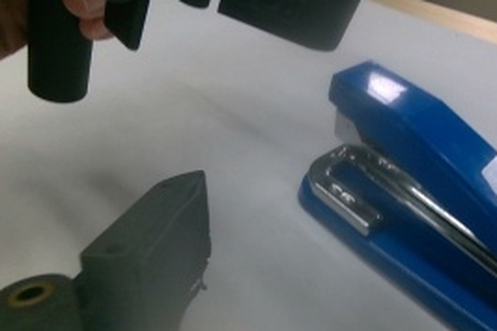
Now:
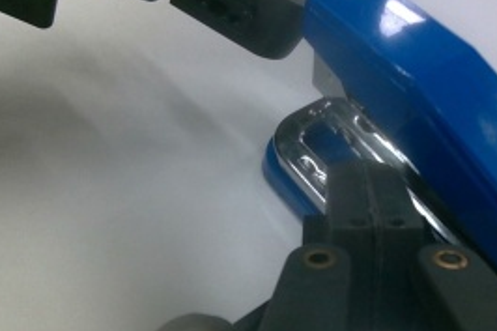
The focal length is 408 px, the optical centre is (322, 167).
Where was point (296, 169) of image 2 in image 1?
[327, 192]
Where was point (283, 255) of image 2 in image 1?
[322, 256]
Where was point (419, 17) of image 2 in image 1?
[406, 86]
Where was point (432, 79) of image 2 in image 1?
[419, 119]
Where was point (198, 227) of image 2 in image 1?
[256, 241]
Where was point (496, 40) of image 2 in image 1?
[461, 102]
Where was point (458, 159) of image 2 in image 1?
[440, 166]
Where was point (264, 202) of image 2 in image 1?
[302, 222]
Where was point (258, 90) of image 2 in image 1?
[286, 146]
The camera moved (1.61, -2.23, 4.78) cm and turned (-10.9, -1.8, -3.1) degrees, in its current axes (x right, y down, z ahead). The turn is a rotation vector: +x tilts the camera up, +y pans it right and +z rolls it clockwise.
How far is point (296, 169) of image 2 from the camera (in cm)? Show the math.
In image 1: (327, 192)
Lens distortion: small
Without the rotation = (327, 192) rotated by (10.9, 1.8, 3.1) degrees = (341, 115)
Disparity in y = 115 - 169 = -54 px
Pixels from centre = 115 - 167 = -52 px
Depth = (focal length × move down - pixels from centre × move ahead) / disparity = (408 × (-2.23) - (-52) × 4.78) / (-54) = (-909.84 - (-248.56)) / (-54) = -661.28 / (-54) = 12.2 cm
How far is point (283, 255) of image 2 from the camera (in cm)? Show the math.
In image 1: (322, 256)
Lens distortion: small
Without the rotation = (322, 256) rotated by (10.9, 1.8, 3.1) degrees = (332, 177)
Disparity in y = 177 - 255 = -78 px
Pixels from centre = 177 - 167 = 10 px
Depth = (focal length × move down - pixels from centre × move ahead) / disparity = (408 × (-2.23) - 10 × 4.78) / (-78) = (-909.84 - 47.8) / (-78) = -957.64 / (-78) = 12.3 cm
